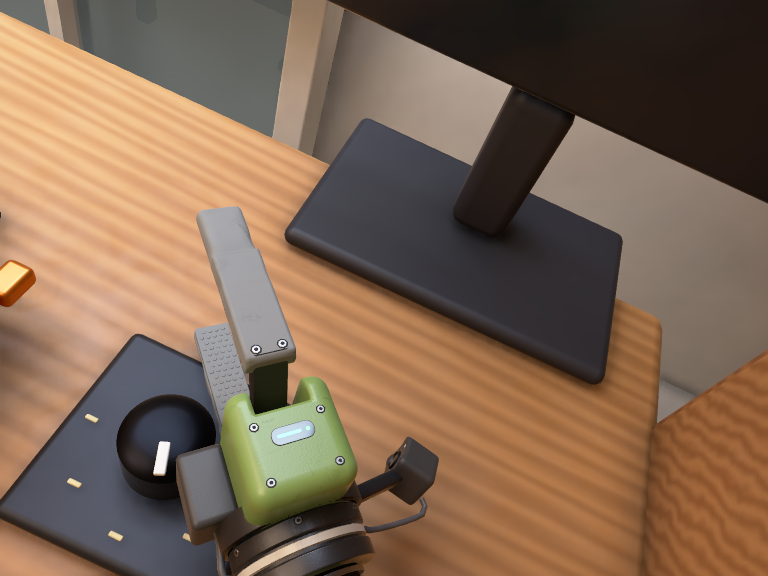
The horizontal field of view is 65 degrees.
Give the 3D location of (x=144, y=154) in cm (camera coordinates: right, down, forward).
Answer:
(-20.0, -11.2, 50.6)

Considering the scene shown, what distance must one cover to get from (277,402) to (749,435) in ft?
0.93

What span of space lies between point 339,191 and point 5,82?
0.30m

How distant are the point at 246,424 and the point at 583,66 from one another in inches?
11.80

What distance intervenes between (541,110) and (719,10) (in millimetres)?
119

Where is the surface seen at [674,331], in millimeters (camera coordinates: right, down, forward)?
(660, 99, 1376)

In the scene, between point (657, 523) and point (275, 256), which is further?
point (275, 256)

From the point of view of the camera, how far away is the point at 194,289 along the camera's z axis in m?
0.44

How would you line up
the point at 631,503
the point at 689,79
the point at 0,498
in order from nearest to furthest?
the point at 0,498, the point at 689,79, the point at 631,503

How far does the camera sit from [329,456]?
255 mm

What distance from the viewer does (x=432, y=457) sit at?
342 millimetres

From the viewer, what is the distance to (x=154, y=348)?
394 mm

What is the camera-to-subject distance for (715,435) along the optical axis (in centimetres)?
39.6

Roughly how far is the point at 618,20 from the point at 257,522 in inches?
13.26

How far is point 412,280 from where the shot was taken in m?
0.48

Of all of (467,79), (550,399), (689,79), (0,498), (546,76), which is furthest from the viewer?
(467,79)

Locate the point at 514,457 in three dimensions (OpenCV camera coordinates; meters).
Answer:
(0.093, 0.120, 0.430)

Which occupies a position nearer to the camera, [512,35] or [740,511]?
[740,511]

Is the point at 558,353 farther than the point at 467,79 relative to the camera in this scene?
No

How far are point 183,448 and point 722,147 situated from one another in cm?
37.7

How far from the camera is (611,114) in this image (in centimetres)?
39.9

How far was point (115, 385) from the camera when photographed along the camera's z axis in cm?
37.3

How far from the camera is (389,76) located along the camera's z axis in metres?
1.16
